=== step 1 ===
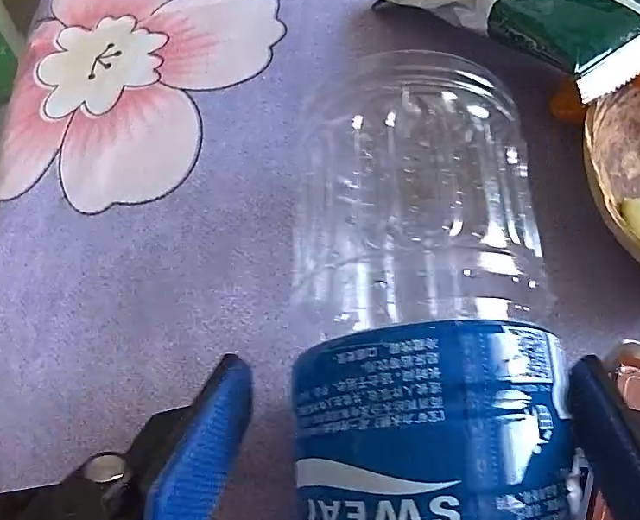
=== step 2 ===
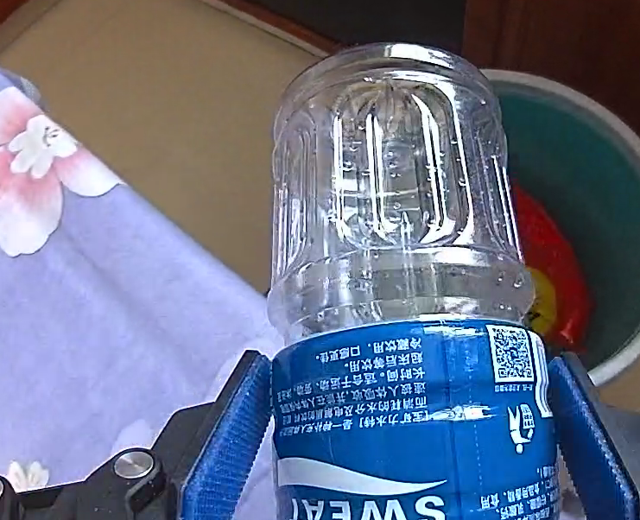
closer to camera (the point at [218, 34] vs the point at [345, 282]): The point at [345, 282]
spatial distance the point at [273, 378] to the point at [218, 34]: 1.053 m
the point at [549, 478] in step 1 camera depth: 0.088 m
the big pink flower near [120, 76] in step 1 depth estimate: 0.210 m
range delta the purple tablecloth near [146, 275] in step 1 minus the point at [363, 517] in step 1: 0.083 m
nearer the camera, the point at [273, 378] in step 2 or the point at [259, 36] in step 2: The point at [273, 378] in step 2
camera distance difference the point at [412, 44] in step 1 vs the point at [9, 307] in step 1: 0.044 m
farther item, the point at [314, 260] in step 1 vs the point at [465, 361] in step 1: The point at [314, 260] in step 1
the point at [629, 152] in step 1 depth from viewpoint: 0.177 m
